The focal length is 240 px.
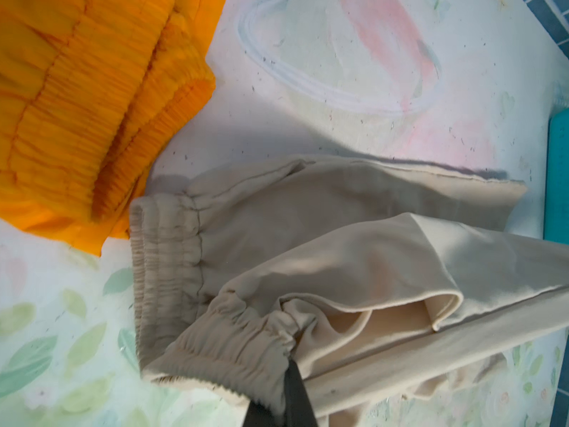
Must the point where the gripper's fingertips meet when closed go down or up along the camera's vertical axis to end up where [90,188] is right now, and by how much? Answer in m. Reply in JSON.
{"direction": "up", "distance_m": 0.071}

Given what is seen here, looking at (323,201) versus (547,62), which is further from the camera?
(547,62)

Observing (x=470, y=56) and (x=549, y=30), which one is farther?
(x=549, y=30)

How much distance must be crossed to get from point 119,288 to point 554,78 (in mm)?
752

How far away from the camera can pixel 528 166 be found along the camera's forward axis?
0.450m

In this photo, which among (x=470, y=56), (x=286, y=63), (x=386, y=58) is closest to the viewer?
(x=286, y=63)

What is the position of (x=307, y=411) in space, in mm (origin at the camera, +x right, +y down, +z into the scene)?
(6, 51, 63)

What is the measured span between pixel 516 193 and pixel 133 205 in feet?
1.691

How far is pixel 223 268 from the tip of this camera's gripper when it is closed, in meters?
0.128

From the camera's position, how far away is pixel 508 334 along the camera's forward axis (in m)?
0.169

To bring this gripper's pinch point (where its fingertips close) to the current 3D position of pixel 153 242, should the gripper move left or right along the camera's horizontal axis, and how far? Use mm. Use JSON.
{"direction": "left", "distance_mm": 96}

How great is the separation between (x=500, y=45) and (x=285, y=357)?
0.543 metres

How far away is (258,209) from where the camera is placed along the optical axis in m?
0.225

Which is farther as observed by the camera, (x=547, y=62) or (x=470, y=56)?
(x=547, y=62)

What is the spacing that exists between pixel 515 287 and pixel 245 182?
0.791 feet

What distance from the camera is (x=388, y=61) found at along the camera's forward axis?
30.0cm

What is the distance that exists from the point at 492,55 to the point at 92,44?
0.512 metres

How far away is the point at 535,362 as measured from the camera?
494 mm

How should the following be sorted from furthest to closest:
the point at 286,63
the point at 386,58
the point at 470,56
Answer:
the point at 470,56 → the point at 386,58 → the point at 286,63

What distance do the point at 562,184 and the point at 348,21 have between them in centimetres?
47.8

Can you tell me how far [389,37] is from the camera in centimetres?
30.0

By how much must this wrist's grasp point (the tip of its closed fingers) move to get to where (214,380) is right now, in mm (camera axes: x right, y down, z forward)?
(-22, -2, -9)

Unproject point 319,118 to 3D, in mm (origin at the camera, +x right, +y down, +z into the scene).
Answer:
(37, -93, 261)

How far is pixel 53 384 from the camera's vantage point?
0.548 ft

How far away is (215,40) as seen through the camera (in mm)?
215

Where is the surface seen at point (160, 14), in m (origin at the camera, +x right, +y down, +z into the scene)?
(-0.082, -0.122, 0.165)

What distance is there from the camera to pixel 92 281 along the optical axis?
17.8cm
